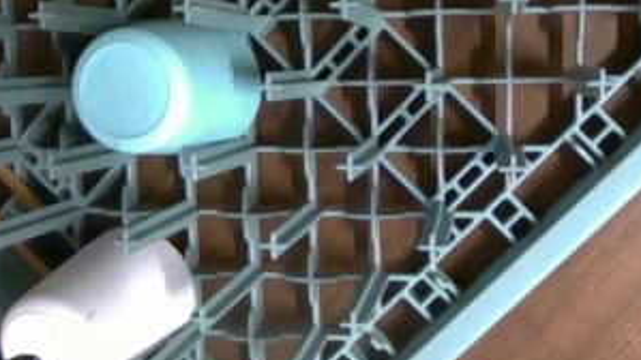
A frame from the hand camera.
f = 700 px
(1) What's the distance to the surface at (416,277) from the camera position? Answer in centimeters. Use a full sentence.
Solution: The surface at (416,277) has a depth from the camera of 40.0cm.
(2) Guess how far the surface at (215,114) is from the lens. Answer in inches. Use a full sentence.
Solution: The surface at (215,114) is at a depth of 13.6in.
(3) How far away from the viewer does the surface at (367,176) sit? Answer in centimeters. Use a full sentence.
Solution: The camera is separated from the surface at (367,176) by 40.8cm.
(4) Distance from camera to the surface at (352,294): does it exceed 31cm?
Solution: Yes.
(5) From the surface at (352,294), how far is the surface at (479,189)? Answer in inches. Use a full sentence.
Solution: The surface at (352,294) and the surface at (479,189) sit about 3.9in from each other.
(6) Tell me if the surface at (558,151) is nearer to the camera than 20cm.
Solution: No.
